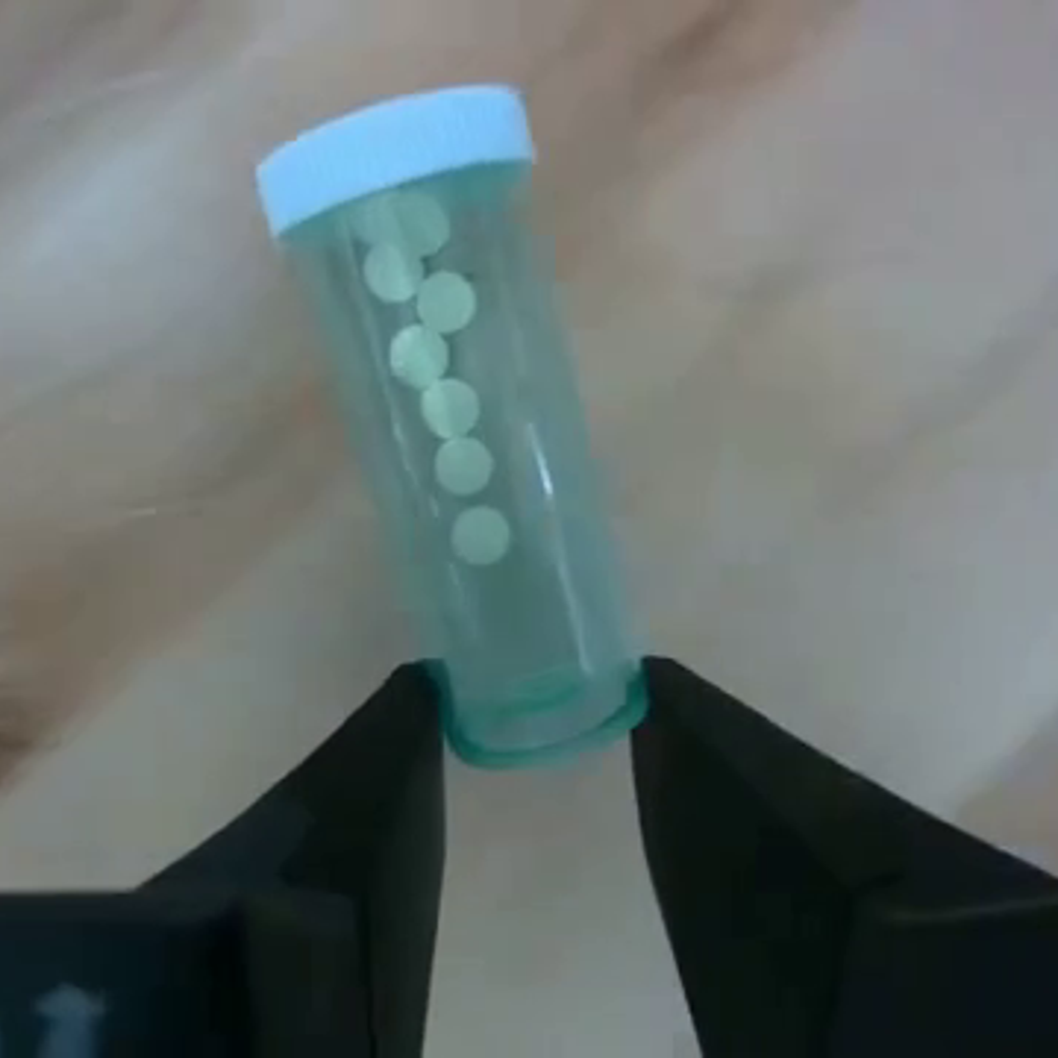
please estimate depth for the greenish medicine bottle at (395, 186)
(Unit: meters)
It's 0.084 meters away.
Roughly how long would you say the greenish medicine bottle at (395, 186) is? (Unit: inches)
Around 2.6 inches, longest side.
